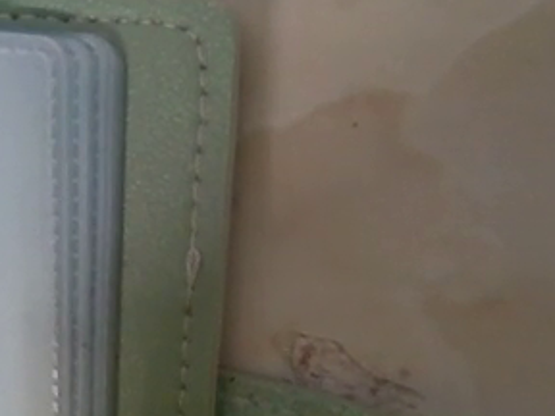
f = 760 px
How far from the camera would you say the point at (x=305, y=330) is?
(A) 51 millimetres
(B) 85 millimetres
B
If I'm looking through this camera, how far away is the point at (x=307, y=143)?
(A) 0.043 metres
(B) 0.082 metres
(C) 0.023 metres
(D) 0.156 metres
B
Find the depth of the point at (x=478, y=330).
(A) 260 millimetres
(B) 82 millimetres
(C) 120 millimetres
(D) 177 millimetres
B
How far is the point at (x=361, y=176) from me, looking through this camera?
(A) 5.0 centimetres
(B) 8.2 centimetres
B
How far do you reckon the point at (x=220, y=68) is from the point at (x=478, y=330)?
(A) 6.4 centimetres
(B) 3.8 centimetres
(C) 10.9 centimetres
B
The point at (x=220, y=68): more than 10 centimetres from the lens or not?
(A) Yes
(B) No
B
